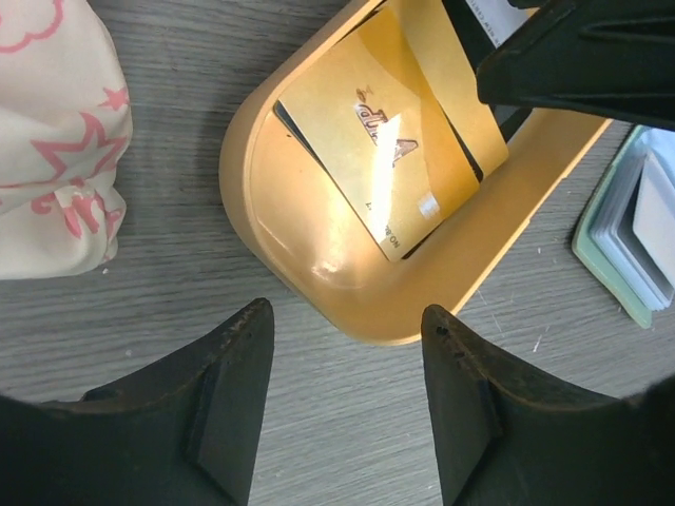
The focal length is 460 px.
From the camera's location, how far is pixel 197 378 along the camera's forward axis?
83 millimetres

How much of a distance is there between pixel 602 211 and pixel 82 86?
254 millimetres

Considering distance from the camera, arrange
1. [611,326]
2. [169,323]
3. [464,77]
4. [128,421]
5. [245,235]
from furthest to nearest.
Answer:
[611,326] → [464,77] → [169,323] → [245,235] → [128,421]

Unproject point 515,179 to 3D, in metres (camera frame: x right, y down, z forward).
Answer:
(0.077, -0.032, 0.194)

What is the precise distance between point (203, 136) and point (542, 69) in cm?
11.1

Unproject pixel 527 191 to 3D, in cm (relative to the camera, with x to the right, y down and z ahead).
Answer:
(7.8, -2.5, 18.4)

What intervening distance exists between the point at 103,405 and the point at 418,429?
193 mm

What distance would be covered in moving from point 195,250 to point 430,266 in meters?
0.093

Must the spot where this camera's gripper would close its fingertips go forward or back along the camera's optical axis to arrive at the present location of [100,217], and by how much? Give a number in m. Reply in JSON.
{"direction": "back", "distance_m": 0.021}

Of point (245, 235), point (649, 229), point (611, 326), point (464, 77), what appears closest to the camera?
point (245, 235)

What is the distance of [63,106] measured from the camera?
0.101 meters

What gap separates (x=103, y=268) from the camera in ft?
0.500

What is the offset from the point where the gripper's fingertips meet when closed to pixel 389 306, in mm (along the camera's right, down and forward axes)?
(18, 2, 31)

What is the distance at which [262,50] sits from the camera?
0.530ft

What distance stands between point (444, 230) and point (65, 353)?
15.0 cm

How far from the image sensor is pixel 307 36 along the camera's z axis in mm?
168

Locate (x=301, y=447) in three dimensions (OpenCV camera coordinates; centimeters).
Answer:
(-1.6, 8.5, 19.9)

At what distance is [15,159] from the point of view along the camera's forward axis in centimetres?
9.0

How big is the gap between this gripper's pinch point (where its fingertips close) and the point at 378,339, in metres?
0.016

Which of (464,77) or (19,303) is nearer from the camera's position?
(19,303)

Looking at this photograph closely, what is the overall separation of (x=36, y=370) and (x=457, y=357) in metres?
0.135

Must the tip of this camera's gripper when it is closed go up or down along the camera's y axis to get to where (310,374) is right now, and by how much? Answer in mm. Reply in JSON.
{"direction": "down", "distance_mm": 33}

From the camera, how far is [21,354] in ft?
0.481

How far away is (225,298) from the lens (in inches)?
6.79

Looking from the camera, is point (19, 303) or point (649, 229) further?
point (649, 229)

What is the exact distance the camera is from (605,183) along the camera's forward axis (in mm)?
255
